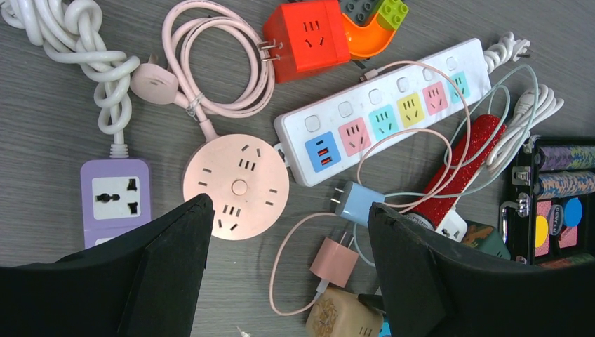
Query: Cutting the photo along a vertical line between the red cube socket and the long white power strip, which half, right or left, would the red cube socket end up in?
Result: Left
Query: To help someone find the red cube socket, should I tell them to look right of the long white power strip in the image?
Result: No
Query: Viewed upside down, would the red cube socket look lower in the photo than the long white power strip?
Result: Yes
